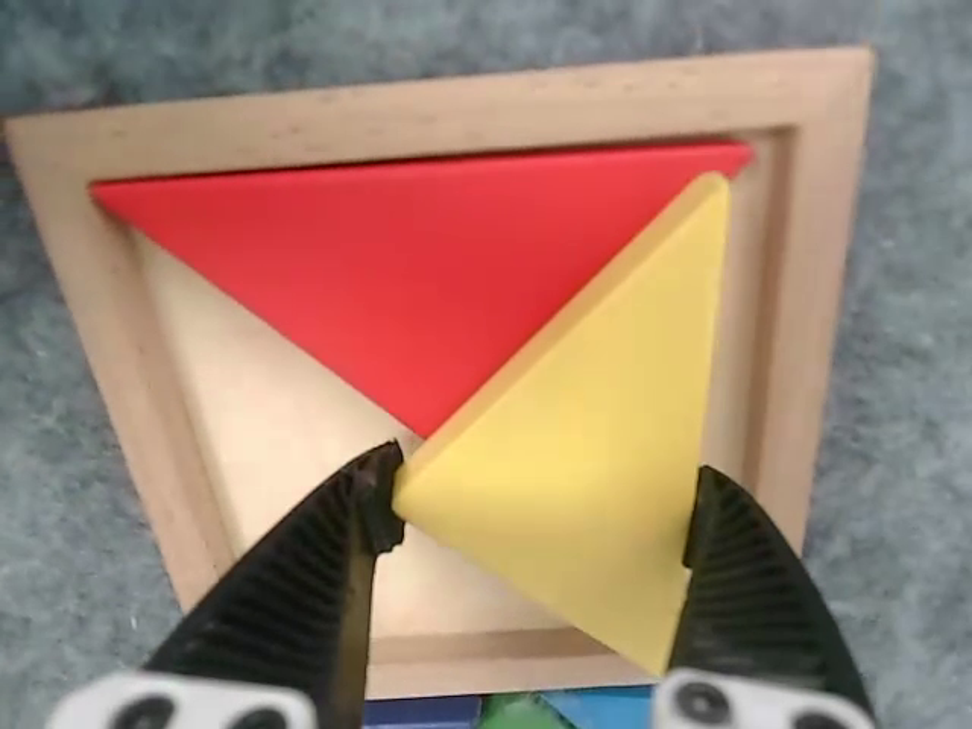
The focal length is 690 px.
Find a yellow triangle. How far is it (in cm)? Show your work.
Pixel: (593, 439)
Edge pixels: (519, 591), (724, 264)
Size in pixels = √((724 - 519)² + (591 - 264)²) = 386 px
Physical size ≈ 6.2 cm
Distance = focal length × physical size / size in pixels = 690 × 6.2 / 386 = 11.1 cm
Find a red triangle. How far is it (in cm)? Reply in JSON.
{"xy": [410, 251], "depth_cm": 10.7}
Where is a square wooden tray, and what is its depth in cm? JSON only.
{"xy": [457, 104], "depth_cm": 9.8}
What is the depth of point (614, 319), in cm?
9.7
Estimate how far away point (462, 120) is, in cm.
9.9
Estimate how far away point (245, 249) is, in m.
0.10
